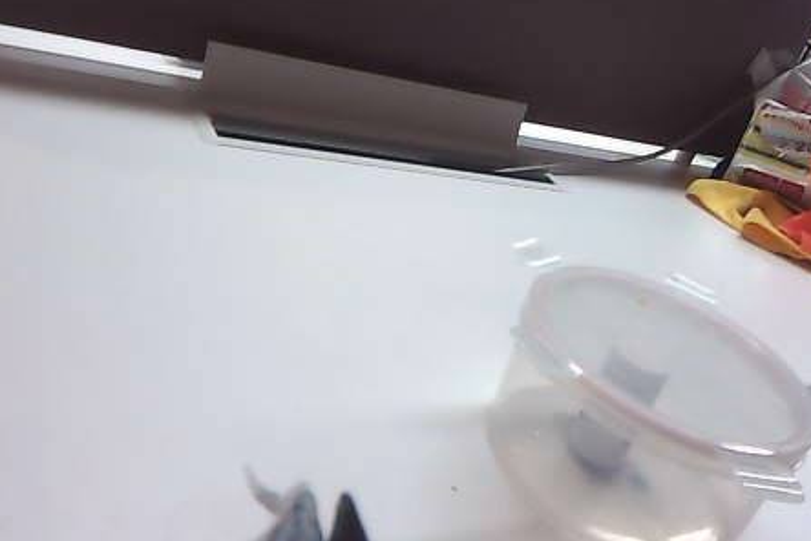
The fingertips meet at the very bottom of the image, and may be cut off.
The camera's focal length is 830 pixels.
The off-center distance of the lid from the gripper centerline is 14.2 centimetres to the right.
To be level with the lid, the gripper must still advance 29.4 centimetres.
